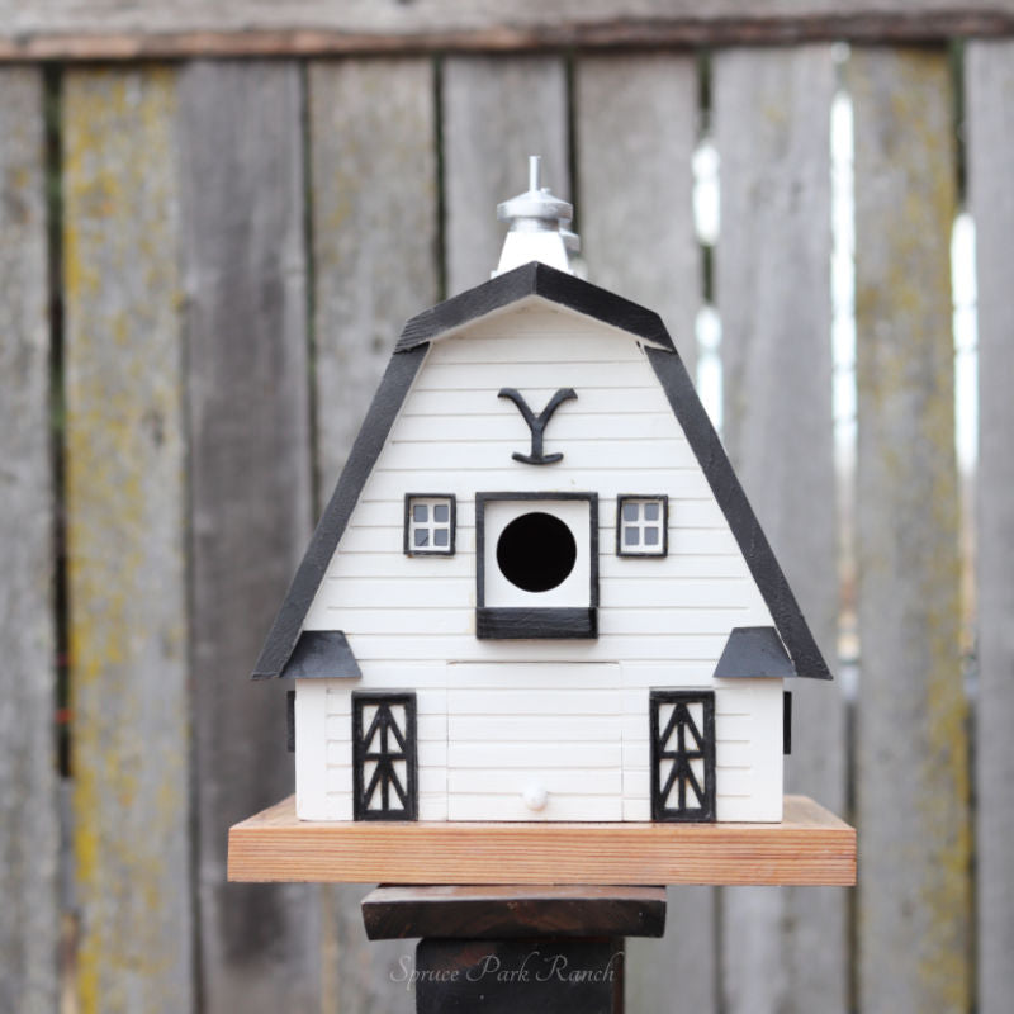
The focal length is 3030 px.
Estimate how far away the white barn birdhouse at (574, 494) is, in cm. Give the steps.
Endpoints: (537, 159), (537, 820)
True size ~ 34.2 cm
Size in the image = 820 - 159 = 661 px
Distance from the camera = focal length * true size / size in the image = 3030 * 34.2 / 661 = 156.8 cm
